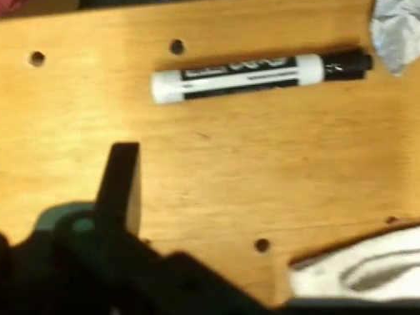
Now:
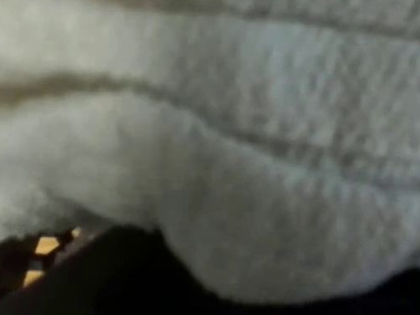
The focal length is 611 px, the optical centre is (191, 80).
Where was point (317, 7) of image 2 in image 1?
out of view
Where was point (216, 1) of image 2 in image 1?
out of view
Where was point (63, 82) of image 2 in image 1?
out of view
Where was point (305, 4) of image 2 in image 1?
out of view
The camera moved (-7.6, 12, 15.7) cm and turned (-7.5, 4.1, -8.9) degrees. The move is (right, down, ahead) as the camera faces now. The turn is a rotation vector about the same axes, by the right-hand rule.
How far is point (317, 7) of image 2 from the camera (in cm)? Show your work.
Match in image 1: out of view, so can't triangulate
Estimated depth ≈ 8.0 cm
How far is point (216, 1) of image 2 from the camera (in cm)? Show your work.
Match in image 1: out of view, so can't triangulate
Estimated depth ≈ 8.0 cm
